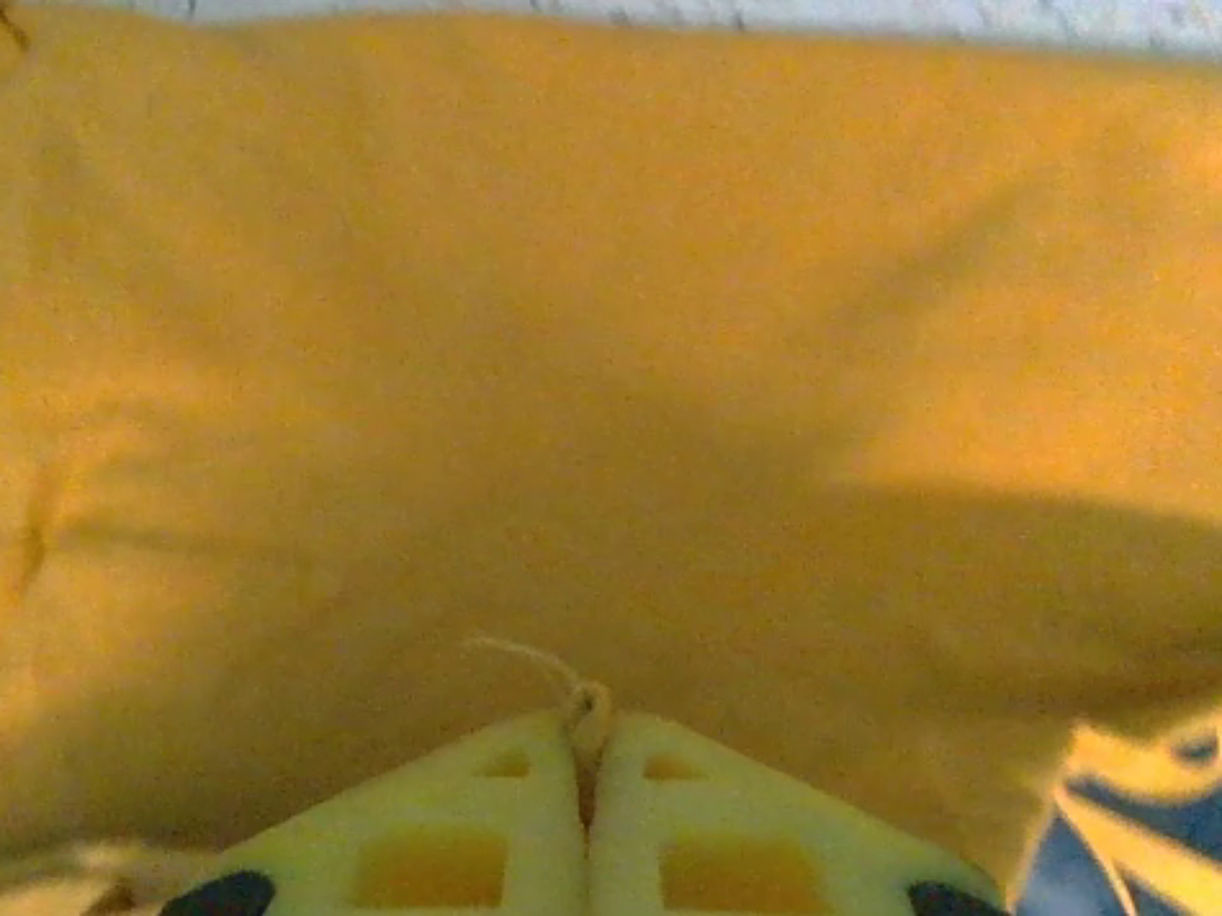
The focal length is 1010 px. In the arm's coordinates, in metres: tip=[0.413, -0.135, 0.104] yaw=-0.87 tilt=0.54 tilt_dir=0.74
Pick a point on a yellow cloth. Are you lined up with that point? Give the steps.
Yellow cloth: at (523, 382)
Going straight down, the gripper lands at: (603, 634)
Offset right in the image ≈ -0.014 m
Offset up in the image ≈ 0.044 m
Image right, in the arm's axes = (cos(yaw), sin(yaw)) = (cos(-0.87), sin(-0.87)) = (0.645, -0.764)
Image up, in the arm's axes = (-sin(yaw), cos(yaw)) = (0.764, 0.645)
Move = offset right × image right + offset up × image up = -0.014 × (0.645, -0.764) + 0.044 × (0.764, 0.645) = (0.025, 0.039) m
New position = tip + move = (0.413, -0.135) + (0.025, 0.039) = (0.438, -0.096) m
Distance to move = √(0.025² + 0.039²) = 0.046 m
Lined up (within 0.02 m)? 0.046 ≥ 0.02, so no
